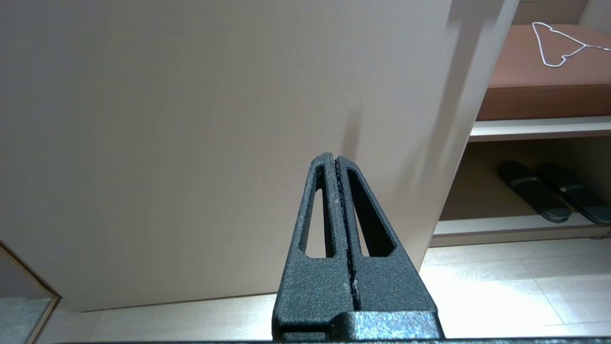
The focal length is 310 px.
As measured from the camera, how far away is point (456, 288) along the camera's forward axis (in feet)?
2.867

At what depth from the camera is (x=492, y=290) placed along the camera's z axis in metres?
0.869

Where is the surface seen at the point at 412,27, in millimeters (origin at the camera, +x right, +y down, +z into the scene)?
(157, -221, 447)

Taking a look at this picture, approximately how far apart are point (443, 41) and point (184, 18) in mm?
374

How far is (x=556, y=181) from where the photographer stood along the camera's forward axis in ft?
3.413

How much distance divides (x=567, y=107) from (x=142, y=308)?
3.926ft

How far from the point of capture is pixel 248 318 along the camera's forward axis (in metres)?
0.817

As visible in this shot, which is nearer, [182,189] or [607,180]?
[182,189]

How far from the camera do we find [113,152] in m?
0.523

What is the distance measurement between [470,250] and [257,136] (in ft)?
2.616

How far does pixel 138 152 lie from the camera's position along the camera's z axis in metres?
0.529

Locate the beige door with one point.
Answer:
[215, 120]

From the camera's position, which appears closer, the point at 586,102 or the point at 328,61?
the point at 328,61

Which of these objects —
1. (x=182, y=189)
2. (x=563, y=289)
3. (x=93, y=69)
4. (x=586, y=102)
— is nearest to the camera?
(x=93, y=69)

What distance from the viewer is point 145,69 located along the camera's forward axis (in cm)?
44.2

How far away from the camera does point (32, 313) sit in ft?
2.706

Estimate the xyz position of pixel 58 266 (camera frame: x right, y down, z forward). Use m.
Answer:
(-0.561, 0.199, 0.696)

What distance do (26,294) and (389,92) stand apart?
3.453ft
